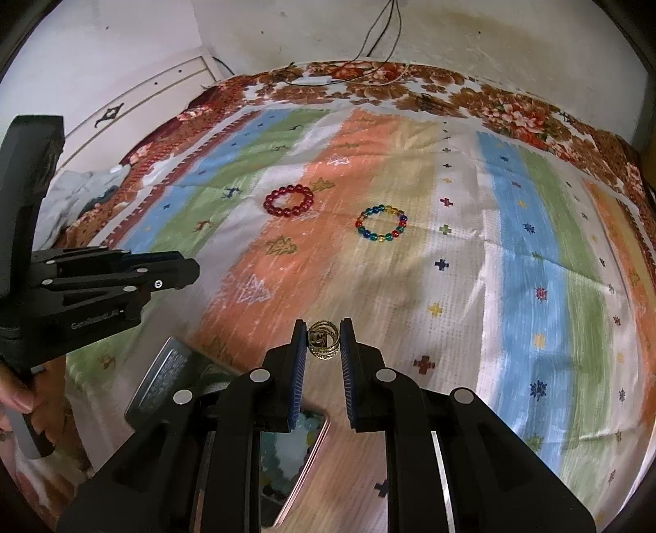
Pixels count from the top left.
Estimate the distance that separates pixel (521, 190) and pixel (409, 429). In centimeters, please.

My estimate is 46.7 cm.

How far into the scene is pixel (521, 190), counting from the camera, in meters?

About 0.334 m.

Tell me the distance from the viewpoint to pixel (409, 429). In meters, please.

Somewhere near 0.053 m.

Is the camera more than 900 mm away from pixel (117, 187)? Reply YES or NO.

NO

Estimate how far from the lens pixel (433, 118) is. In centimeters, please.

Pixel (433, 118) sits about 51.4 cm away.

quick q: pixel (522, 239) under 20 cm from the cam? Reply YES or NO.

NO

